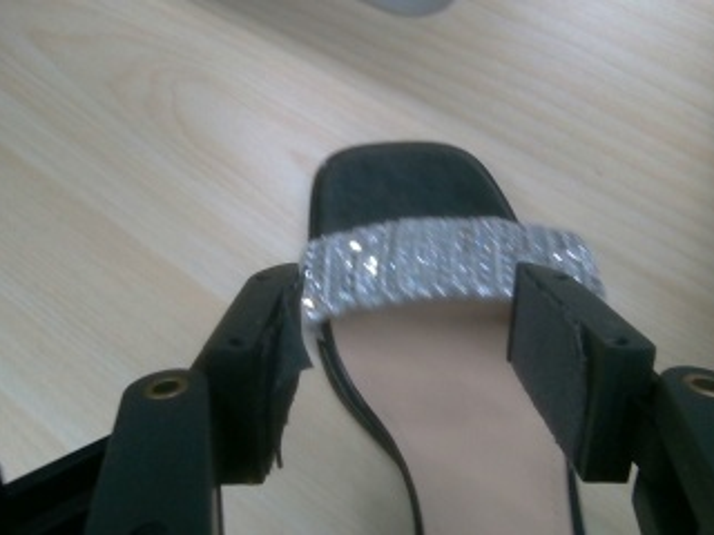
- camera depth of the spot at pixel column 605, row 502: 16.6 centimetres
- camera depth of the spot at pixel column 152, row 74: 23.1 centimetres
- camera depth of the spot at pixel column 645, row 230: 18.7 centimetres
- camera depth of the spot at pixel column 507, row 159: 20.1 centimetres
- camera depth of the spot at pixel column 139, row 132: 22.3 centimetres
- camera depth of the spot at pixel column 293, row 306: 9.4 centimetres
